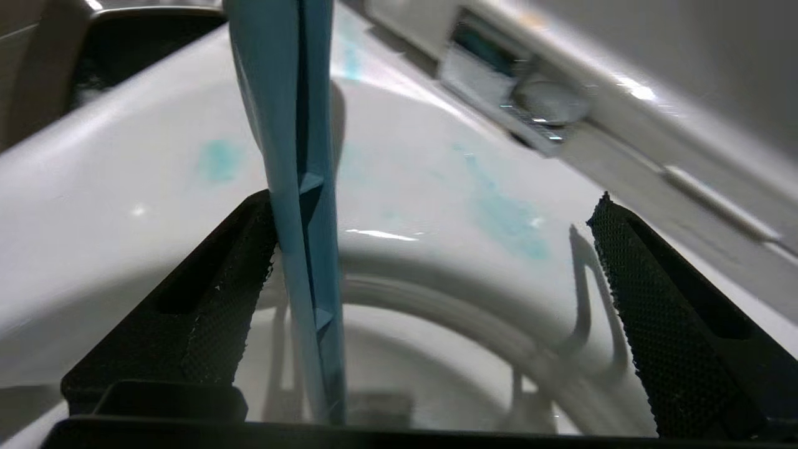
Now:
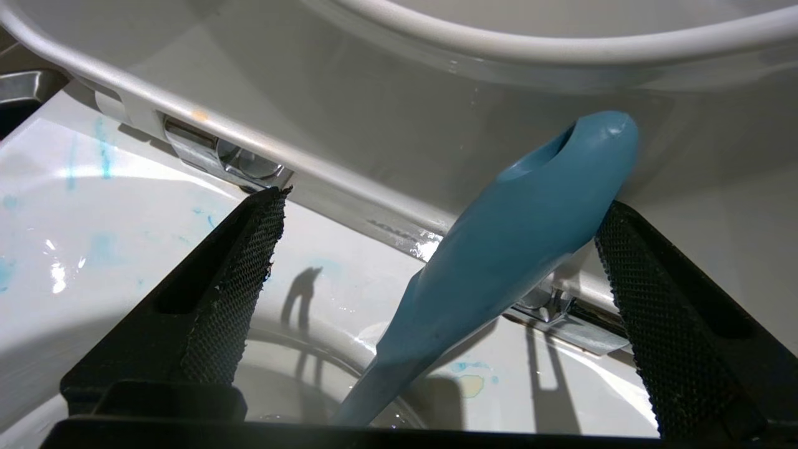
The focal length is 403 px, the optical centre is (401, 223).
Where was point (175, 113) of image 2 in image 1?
[492, 13]
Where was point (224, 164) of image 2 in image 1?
[507, 98]
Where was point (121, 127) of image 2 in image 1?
[373, 29]
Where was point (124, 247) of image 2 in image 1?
[368, 165]
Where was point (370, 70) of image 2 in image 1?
out of view
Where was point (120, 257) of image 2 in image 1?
[361, 176]
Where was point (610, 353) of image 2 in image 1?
out of view
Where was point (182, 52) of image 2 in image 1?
out of view
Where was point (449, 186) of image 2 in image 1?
out of view
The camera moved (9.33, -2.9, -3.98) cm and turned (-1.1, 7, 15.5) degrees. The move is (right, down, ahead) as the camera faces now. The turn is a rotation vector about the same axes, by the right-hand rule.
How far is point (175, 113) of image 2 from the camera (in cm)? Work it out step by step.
Match in image 1: (492, 13)
Lens distortion: small
Without the rotation = (492, 13) rotated by (1.1, -7, -15.5) degrees = (383, -5)
Shift in x = 383 − 175 = 208 px
Pixels from centre = 383 − 401 = -18 px
Depth = (focal length × move right − pixels from centre × move ahead) / shift = (403 × 9.33 − (-18) × (-3.98)) / 208 = (3759.99 − 71.64) / 208 = 3688.35 / 208 = 17.7 cm
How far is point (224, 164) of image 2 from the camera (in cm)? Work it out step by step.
Match in image 1: (507, 98)
Lens distortion: small
Without the rotation = (507, 98) rotated by (1.1, -7, -15.5) degrees = (419, 75)
Shift in x = 419 − 224 = 195 px
Pixels from centre = 419 − 401 = 18 px
Depth = (focal length × move right − pixels from centre × move ahead) / shift = (403 × 9.33 − 18 × (-3.98)) / 195 = (3759.99 − (-71.64)) / 195 = 3831.63 / 195 = 19.6 cm
